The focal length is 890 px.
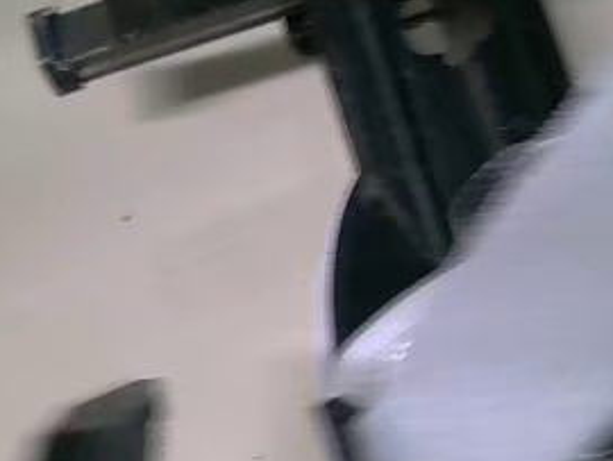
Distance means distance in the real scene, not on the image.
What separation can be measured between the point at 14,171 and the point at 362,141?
0.273 ft

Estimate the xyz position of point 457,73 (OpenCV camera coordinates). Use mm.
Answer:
(22, -23, 136)

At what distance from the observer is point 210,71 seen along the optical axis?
18.7 cm

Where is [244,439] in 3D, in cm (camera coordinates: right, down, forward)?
(-1.1, 3.6, 14.9)

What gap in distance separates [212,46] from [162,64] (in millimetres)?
11

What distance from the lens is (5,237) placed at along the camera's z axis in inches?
6.87

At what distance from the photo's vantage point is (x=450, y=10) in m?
0.142

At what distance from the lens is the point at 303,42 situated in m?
0.173

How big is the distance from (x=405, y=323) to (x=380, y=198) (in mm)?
30

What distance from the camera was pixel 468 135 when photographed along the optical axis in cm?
13.1

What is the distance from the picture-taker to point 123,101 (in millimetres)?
186

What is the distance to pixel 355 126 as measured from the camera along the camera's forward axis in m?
0.136

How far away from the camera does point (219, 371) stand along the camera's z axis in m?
0.156

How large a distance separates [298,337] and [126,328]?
33 mm

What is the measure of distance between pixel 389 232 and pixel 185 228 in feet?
0.162

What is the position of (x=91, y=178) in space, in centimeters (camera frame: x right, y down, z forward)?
(-4.3, -1.0, 17.9)

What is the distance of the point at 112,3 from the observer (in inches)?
6.30
